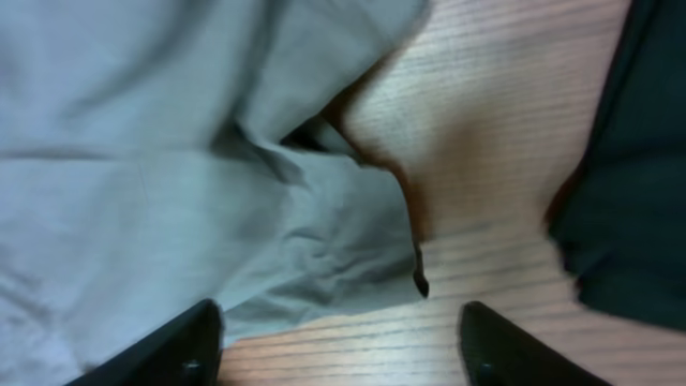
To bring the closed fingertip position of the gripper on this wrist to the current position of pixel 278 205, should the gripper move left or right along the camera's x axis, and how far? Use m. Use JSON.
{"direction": "left", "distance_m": 0.035}

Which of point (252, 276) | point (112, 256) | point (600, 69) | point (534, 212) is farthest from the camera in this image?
point (112, 256)

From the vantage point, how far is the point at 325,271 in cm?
19.7

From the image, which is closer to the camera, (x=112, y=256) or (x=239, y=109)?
(x=239, y=109)

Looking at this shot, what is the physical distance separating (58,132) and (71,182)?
0.035m

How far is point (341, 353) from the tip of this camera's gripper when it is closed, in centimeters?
13.8

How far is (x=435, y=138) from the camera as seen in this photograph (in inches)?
6.70

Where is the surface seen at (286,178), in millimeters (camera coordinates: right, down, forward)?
(-30, -7, 196)

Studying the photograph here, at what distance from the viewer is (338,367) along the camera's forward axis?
0.219 m

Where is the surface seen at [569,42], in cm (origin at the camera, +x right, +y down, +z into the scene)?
(9.8, -6.4, 14.7)

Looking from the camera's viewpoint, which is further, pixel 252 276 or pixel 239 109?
pixel 252 276

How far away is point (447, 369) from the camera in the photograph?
7.87 inches

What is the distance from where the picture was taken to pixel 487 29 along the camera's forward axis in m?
0.153

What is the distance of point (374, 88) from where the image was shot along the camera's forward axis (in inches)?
6.77

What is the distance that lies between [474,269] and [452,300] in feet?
0.072

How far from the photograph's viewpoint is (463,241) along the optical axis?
0.589ft

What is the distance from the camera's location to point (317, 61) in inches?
6.82

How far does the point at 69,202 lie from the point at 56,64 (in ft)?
0.305

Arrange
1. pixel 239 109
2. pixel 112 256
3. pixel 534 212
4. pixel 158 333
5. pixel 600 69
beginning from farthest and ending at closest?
pixel 112 256 → pixel 239 109 → pixel 534 212 → pixel 600 69 → pixel 158 333

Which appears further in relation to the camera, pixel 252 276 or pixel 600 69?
pixel 252 276

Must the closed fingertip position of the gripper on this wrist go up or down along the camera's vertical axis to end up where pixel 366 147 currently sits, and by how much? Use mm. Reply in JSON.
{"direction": "up", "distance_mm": 58}

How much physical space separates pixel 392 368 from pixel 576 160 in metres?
0.152

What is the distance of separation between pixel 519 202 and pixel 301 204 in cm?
11.2

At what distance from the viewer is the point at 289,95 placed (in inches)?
7.06

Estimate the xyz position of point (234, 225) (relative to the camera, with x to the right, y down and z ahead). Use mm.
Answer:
(-63, 20, 208)

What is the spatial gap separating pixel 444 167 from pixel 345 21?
8.5cm

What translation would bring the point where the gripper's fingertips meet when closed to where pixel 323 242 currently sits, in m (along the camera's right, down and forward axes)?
(-0.009, -0.007, 0.098)
